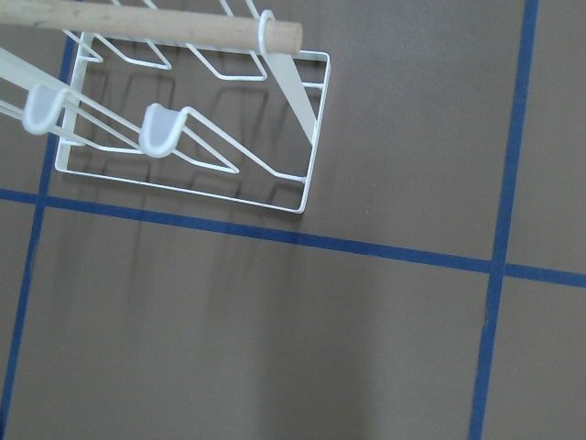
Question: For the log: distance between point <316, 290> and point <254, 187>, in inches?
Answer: 4.0in

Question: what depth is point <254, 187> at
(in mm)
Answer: That's 359mm.

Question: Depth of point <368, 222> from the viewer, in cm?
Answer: Approximately 34.1cm.

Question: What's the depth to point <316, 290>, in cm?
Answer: 34.5cm or so.

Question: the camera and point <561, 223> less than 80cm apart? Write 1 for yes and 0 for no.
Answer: 1

